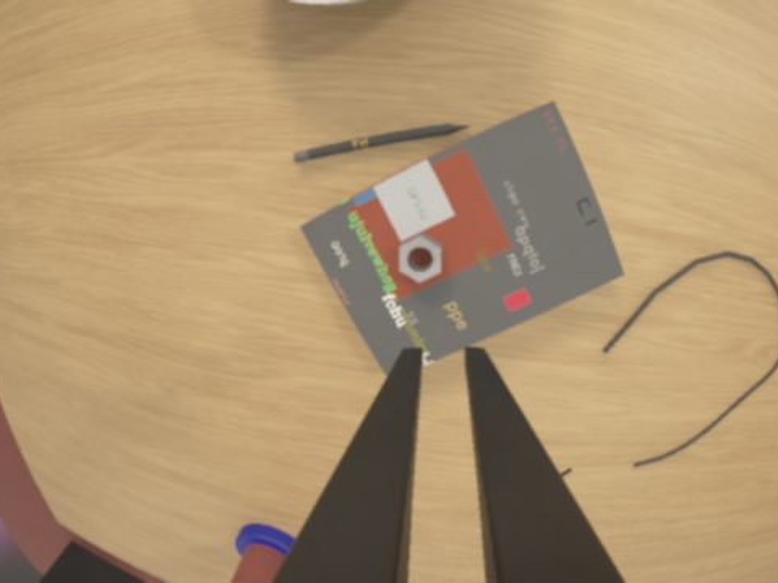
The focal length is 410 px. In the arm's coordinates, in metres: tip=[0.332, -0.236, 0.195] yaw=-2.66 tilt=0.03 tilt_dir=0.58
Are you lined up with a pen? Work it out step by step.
Pen: pixel (378, 141)
Spot straight below the gripper: (448, 265)
Offset right in the picture ≈ -0.045 m
Offset up in the picture ≈ 0.082 m
Picture right, in the arm's axes = (cos(yaw), sin(yaw)) = (cos(-2.66), sin(-2.66)) = (-0.886, -0.463)
Picture up, in the arm's axes = (-sin(yaw), cos(yaw)) = (0.463, -0.886)
Move = offset right × picture right + offset up × picture up = -0.045 × (-0.886, -0.463) + 0.082 × (0.463, -0.886) = (0.078, -0.052) m
Target = tip + move = (0.332, -0.236) + (0.078, -0.052) = (0.410, -0.288) m
Length of the move = √(0.078² + (-0.052)²) = 0.094 m
Lined up (within 0.02 m)? 0.094 ≥ 0.02, so no
